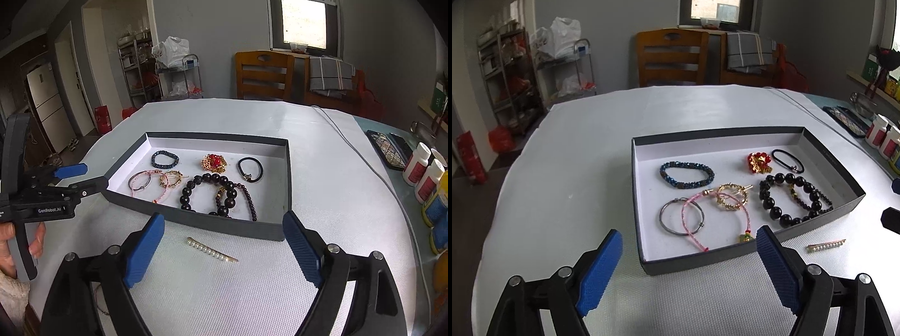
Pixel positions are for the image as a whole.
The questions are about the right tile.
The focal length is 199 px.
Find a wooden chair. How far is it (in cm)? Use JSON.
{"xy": [672, 57], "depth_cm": 98.7}
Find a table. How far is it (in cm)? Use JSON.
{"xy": [587, 145], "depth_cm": 30.2}
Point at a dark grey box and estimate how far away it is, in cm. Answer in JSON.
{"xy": [832, 162], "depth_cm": 25.3}
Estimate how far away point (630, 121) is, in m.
0.358
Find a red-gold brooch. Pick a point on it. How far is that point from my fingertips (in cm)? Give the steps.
Where the fingertips would meet: pixel (689, 230), depth: about 13.1 cm
Red-gold brooch: pixel (759, 162), depth: about 26.5 cm
Ahead = object depth - fingertip depth = 26.5 - 13.1 = 13.4 cm
Right of the fingertips: about 9.7 cm
Down from the fingertips: about -5.8 cm
Distance = sqrt(ahead^2 + right^2 + down^2) = sqrt(13.4^2 + 9.7^2 + (-5.8)^2) = 17.5 cm
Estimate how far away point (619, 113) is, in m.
0.385
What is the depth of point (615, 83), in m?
1.085
